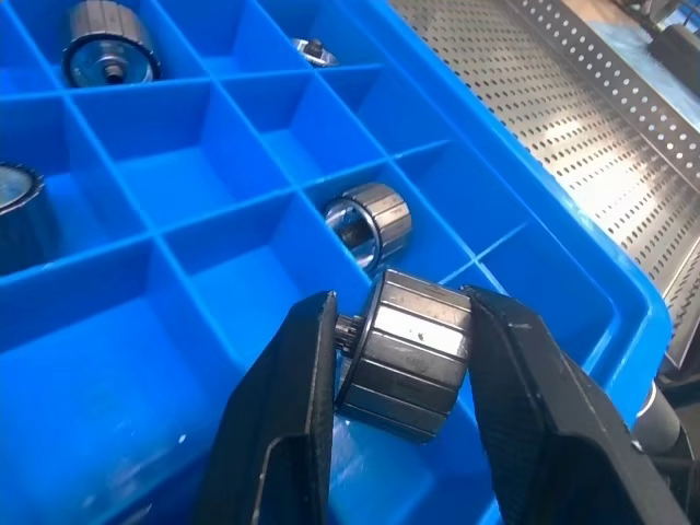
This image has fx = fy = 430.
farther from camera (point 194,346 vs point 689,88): point 689,88
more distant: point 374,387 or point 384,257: point 384,257
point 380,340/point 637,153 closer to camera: point 380,340
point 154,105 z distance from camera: 6.1 inches
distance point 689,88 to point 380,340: 38.0 inches
